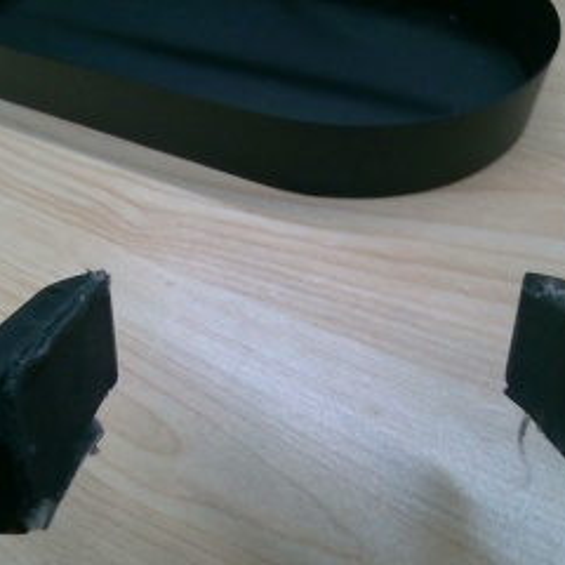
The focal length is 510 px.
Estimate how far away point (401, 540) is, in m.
0.109
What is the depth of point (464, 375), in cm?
13.2
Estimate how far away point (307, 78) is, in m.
0.225
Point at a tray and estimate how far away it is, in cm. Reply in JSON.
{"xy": [342, 97], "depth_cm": 21.3}
